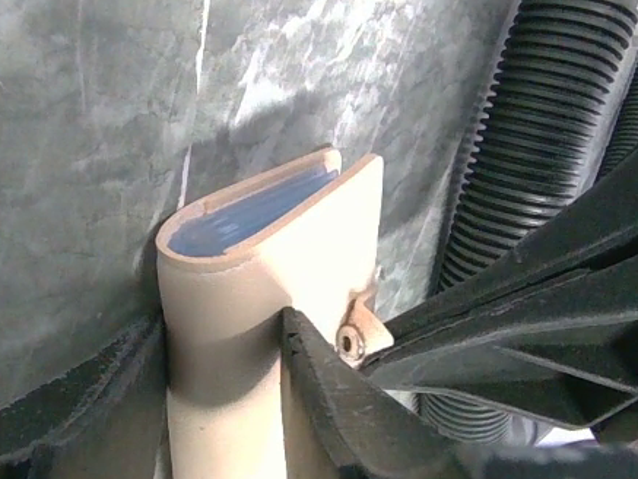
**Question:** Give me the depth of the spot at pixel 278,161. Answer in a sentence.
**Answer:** Looking through the camera, the spot at pixel 278,161 is about 6.8 inches away.

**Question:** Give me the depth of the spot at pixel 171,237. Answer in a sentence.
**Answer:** Looking through the camera, the spot at pixel 171,237 is about 5.2 inches away.

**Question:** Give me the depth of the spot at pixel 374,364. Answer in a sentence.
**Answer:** Looking through the camera, the spot at pixel 374,364 is about 6.8 inches away.

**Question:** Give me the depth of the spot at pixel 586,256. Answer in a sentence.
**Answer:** Looking through the camera, the spot at pixel 586,256 is about 6.7 inches away.

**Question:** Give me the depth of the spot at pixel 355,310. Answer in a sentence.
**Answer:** Looking through the camera, the spot at pixel 355,310 is about 6.9 inches away.

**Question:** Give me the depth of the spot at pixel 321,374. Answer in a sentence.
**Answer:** Looking through the camera, the spot at pixel 321,374 is about 3.9 inches away.

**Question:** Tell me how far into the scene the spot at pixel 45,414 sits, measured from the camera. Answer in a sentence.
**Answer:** The depth of the spot at pixel 45,414 is 3.1 inches.

